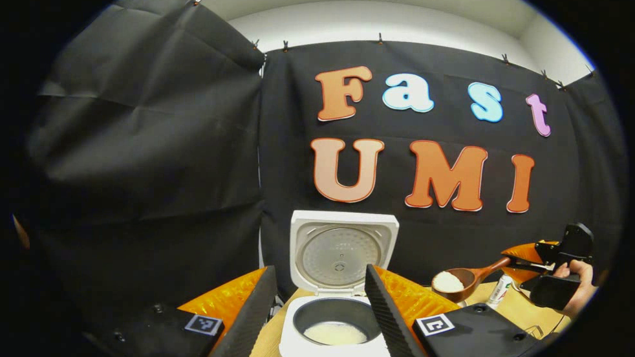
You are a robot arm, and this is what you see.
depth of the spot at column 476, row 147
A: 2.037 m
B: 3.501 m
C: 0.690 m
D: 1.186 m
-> C: 0.690 m
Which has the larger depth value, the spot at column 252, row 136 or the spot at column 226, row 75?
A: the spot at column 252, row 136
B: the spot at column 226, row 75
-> A: the spot at column 252, row 136
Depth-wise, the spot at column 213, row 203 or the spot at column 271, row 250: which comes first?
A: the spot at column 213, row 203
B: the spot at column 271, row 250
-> A: the spot at column 213, row 203
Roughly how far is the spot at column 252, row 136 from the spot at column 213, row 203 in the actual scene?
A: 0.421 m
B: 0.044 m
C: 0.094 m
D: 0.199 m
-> A: 0.421 m
